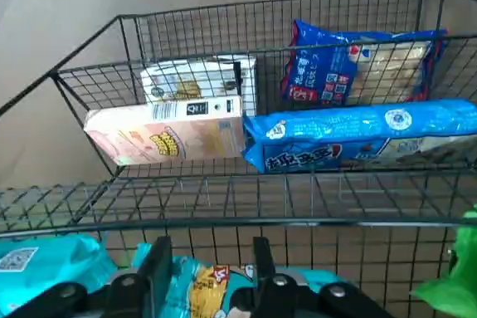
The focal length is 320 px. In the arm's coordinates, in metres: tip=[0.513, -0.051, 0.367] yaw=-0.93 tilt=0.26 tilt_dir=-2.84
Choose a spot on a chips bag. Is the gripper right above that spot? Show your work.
Chips bag: at (206, 300)
Going straight down, the gripper lands at: (237, 132)
Gap right in the picture: about -0.002 m
Gap up in the picture: about -0.018 m
Picture right, in the arm's axes = (cos(yaw), sin(yaw)) = (cos(-0.93), sin(-0.93)) = (0.598, -0.802)
Picture up, in the arm's axes = (-sin(yaw), cos(yaw)) = (0.802, 0.598)
Move = gap right * picture right + gap up * picture up = -0.002 * (0.598, -0.802) + (-0.018) * (0.802, 0.598) = (-0.016, -0.009) m
New position = tip + move = (0.513, -0.051) + (-0.016, -0.009) = (0.497, -0.060) m
Distance to move = sqrt((-0.016)^2 + (-0.009)^2) = 0.018 m
Lined up (within 0.02 m)? 0.018 < 0.02, so yes
